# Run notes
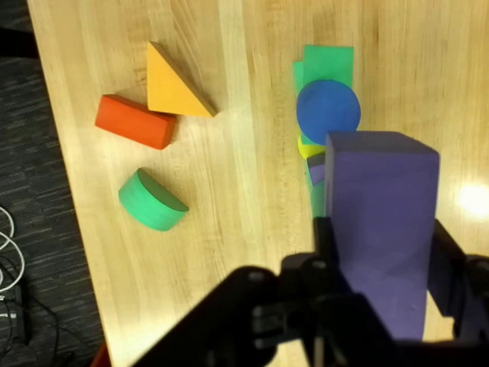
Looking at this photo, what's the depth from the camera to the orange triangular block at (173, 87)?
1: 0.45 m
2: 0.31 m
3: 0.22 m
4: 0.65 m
1
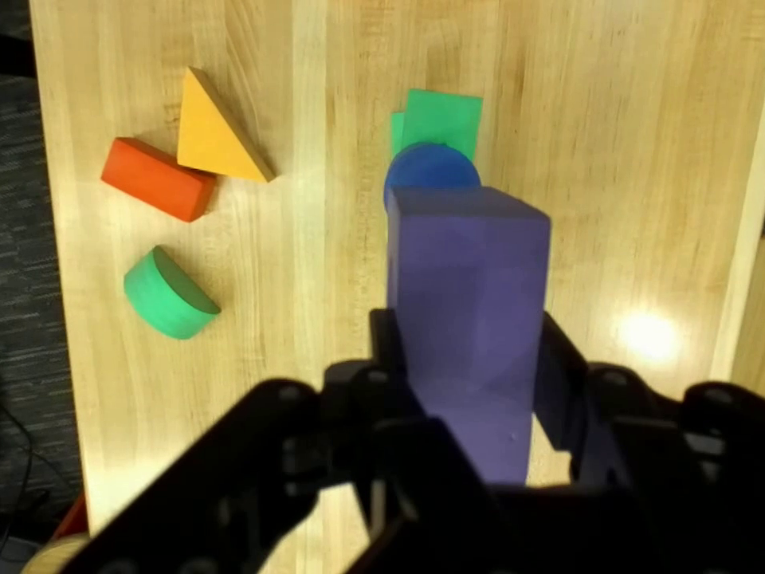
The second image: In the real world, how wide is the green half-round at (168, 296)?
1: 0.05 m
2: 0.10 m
1
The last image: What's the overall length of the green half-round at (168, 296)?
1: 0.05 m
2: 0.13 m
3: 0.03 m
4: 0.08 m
4
